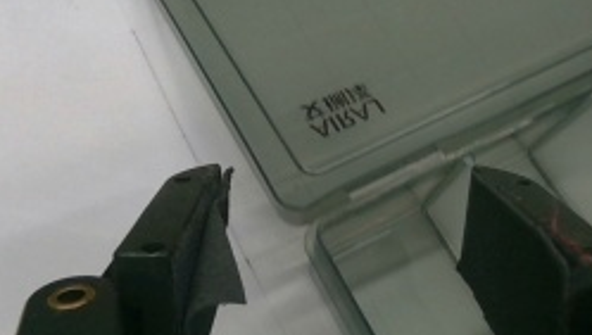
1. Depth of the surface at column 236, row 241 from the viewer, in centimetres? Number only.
17.4
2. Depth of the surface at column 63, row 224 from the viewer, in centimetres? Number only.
17.2
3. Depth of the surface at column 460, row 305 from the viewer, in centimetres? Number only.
17.0
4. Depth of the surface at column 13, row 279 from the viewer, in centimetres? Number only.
16.4
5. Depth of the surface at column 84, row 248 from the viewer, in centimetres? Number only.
16.9
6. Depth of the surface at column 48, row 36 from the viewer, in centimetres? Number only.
20.1
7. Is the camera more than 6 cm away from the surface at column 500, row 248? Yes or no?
yes
